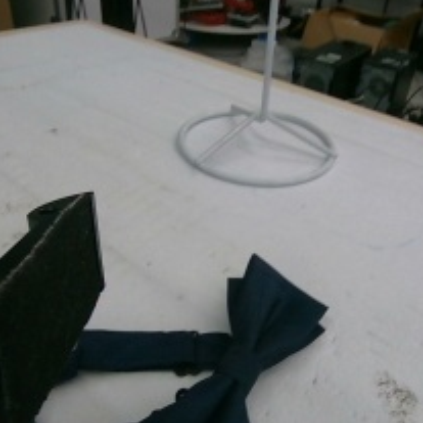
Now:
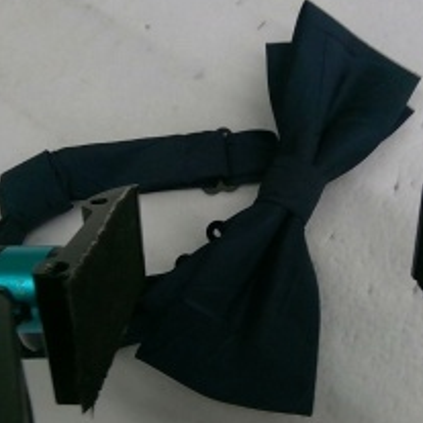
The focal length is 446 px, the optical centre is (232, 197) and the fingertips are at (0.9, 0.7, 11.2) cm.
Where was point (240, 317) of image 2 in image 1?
out of view
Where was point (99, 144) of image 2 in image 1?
[102, 331]
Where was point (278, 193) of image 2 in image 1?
[228, 367]
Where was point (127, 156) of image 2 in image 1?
[123, 341]
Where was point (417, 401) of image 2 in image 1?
out of view
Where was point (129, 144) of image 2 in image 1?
[124, 333]
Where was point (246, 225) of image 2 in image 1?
[203, 390]
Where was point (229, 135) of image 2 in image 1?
[197, 335]
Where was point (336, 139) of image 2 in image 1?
[270, 339]
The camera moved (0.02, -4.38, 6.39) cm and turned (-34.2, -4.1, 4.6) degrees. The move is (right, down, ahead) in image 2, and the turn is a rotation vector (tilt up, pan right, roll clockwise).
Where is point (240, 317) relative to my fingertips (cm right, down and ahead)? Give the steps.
In image 1: out of view, so can't triangulate
Estimated depth ≈ 11.8 cm
Right of the camera = (x - centre x) × depth / focal length = (240 - 232) × 11.8 / 446 = 0.2 cm
Down from the camera = (y - centre y) × depth / focal length = (317 - 197) × 11.8 / 446 = 3.2 cm
Offset = (right, down, depth) - fingertips = (0.2, 3.2, 11.8) - (0.9, 0.7, 11.2) = (-0.7, 2.5, 0.6) cm
Between the fingers? no
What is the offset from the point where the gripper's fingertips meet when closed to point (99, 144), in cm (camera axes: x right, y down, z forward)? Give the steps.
In image 1: (102, 331)
Lens distortion: small
Corrected for the turn = (102, 331) rotated by (34.2, 4.1, -4.6) degrees = (137, 66)
Disparity in y = 66 - 144 = -78 px
Pixels from centre = 66 - 197 = -131 px
Depth = (focal length × move down - pixels from centre × move ahead) / disparity = (446 × (-4.38) - (-131) × 6.39) / (-78) = (-1953.48 - (-837.09)) / (-78) = -1116.39 / (-78) = 14.3 cm
Right of the camera = (x - centre x) × depth / focal length = (99 - 232) × 14.3 / 446 = -4.3 cm
Down from the camera = (y - centre y) × depth / focal length = (144 - 197) × 14.3 / 446 = -1.7 cm
Offset = (right, down, depth) - fingertips = (-4.3, -1.7, 14.3) - (0.9, 0.7, 11.2) = (-5.2, -2.4, 3.1) cm
Between the fingers? no
